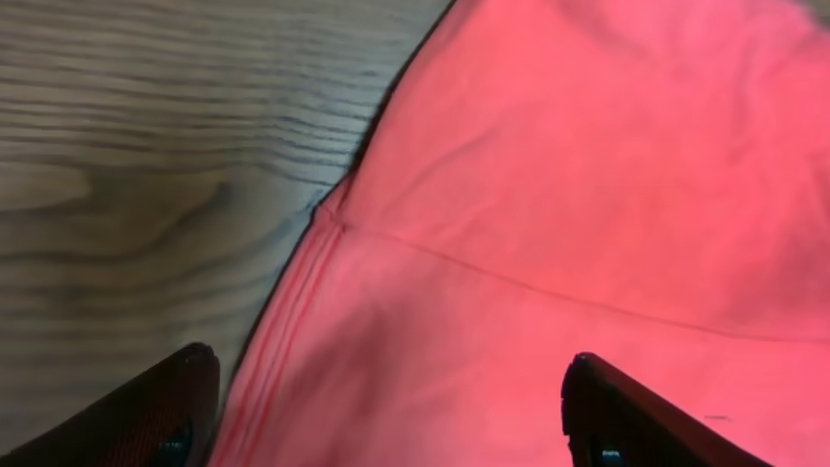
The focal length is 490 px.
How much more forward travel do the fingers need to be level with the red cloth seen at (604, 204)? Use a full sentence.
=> In the gripper's forward direction, the gap from the tips to the red cloth seen at (604, 204) measures 0.093 m.
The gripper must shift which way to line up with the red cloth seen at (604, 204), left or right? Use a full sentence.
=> To line up with the red cloth seen at (604, 204), the gripper must shift right.
